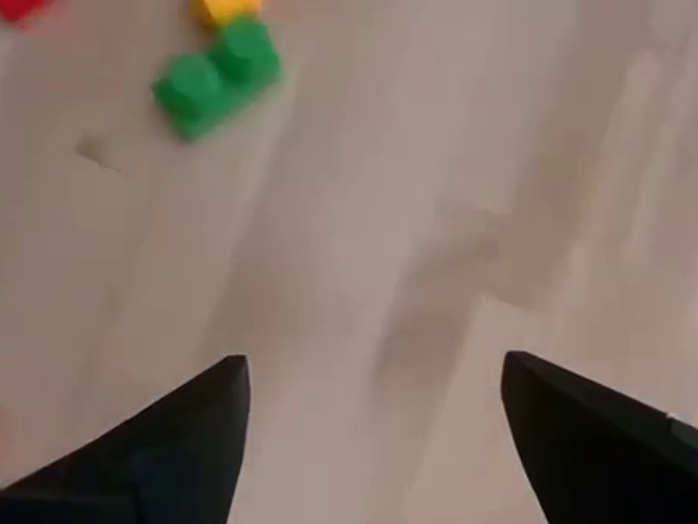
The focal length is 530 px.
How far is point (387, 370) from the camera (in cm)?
29.9
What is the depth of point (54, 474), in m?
0.06
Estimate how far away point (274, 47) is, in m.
0.29
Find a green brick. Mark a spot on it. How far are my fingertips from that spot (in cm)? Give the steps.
Where the fingertips would meet: at (373, 378), depth ≈ 10.9 cm
Green brick: at (213, 81), depth ≈ 24.6 cm
Ahead = object depth − fingertip depth = 24.6 − 10.9 = 13.7 cm
Right of the fingertips ≈ -6.2 cm
Down from the fingertips ≈ -11.7 cm
Distance = √(ahead² + right² + down²) = √(13.7² + (-6.2)² + (-11.7)²) = 19.1 cm
